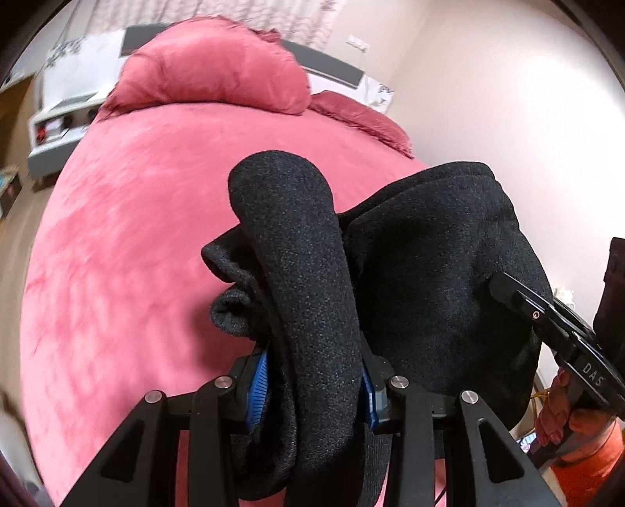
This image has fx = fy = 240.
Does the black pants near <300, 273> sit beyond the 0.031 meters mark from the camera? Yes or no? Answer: yes
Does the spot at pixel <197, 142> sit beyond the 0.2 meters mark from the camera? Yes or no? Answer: yes
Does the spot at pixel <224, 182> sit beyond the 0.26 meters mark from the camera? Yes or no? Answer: yes
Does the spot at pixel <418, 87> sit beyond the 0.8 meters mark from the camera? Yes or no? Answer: yes
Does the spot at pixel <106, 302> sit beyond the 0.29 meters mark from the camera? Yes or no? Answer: no
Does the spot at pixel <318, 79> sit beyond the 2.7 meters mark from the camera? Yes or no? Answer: no
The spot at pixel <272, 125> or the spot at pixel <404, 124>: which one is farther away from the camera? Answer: the spot at pixel <404, 124>
